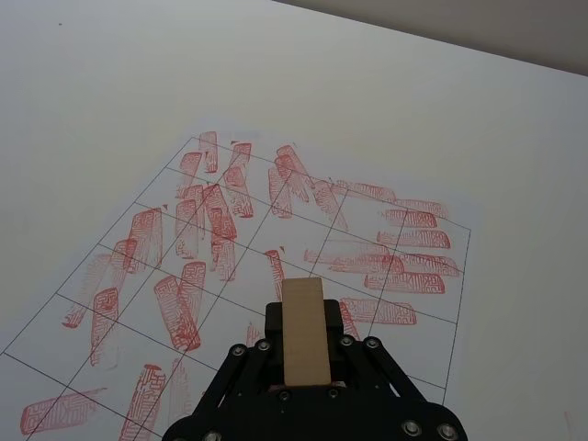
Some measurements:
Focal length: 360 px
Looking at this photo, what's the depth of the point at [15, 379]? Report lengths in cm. ~17.8cm.
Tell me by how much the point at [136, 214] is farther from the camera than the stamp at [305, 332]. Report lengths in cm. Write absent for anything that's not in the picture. ~8.7cm.
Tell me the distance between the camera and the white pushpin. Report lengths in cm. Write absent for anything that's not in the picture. absent
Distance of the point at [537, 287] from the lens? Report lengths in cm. ~21.7cm.
